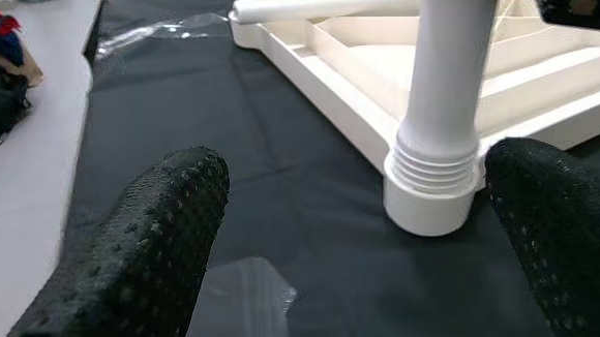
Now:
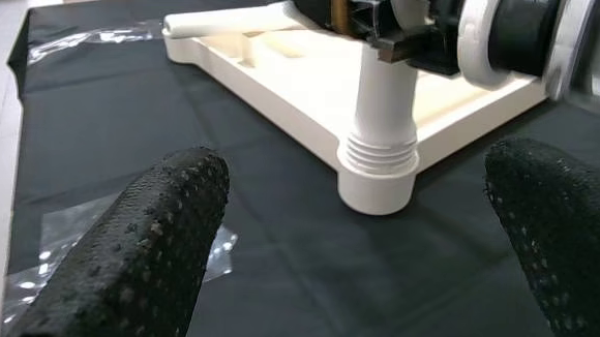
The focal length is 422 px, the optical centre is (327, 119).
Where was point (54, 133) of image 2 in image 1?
[114, 138]
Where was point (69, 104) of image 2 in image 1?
[131, 105]
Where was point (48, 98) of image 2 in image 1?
[111, 97]
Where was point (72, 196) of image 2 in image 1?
hidden
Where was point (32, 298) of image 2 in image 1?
hidden
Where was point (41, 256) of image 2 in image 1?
hidden
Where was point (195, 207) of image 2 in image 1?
on the gripper
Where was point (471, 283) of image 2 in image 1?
out of view
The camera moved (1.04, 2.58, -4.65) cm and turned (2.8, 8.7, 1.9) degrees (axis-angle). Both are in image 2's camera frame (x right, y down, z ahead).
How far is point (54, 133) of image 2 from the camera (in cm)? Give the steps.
Match in image 1: (114, 138)
Lens distortion: small
Without the rotation = (114, 138) rotated by (-2.8, -8.7, -1.9) degrees = (26, 171)
Disparity in y = 171 − 133 = 38 px
Pixels from centre = 171 − 119 = 52 px
Depth = (focal length × move down − pixels from centre × move ahead) ÷ disparity = (422 × 2.58 − 52 × (-4.65)) ÷ 38 = (1088.76 − (-241.8)) ÷ 38 = 1330.56 ÷ 38 = 35.0 cm
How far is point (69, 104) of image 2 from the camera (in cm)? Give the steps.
Match in image 1: (131, 105)
Lens distortion: small
Without the rotation = (131, 105) rotated by (-2.8, -8.7, -1.9) degrees = (46, 134)
Disparity in y = 134 − 104 = 30 px
Pixels from centre = 134 − 119 = 15 px
Depth = (focal length × move down − pixels from centre × move ahead) ÷ disparity = (422 × 2.58 − 15 × (-4.65)) ÷ 30 = (1088.76 − (-69.75)) ÷ 30 = 1158.51 ÷ 30 = 38.6 cm
